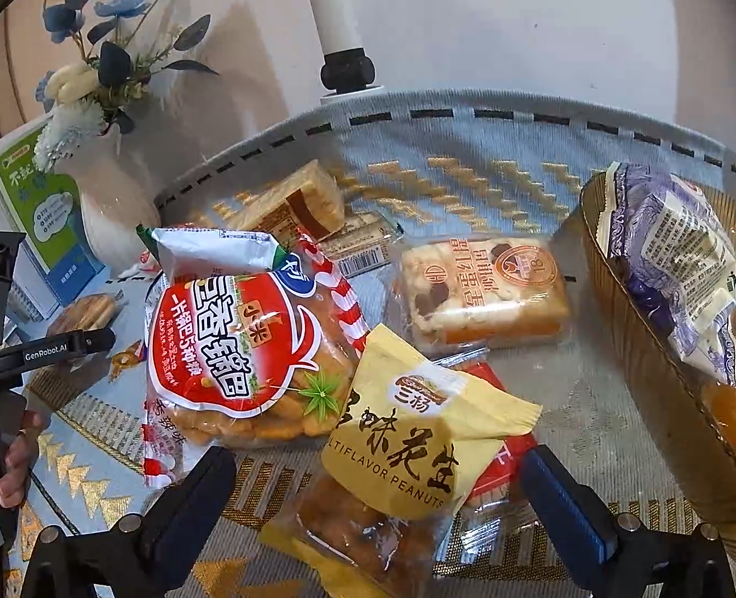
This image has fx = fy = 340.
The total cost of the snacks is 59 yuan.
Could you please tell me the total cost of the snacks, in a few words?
59 yuan
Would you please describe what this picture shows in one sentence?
Several packaged snacks lie on a patterned tablecloth between dark gripper jaws, with a basket on the right and a vase of flowers in the background.
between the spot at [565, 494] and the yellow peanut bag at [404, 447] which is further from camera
yellow peanut bag at [404, 447]
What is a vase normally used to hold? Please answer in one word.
Flowers
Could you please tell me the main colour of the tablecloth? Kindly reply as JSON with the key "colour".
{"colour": "blue"}
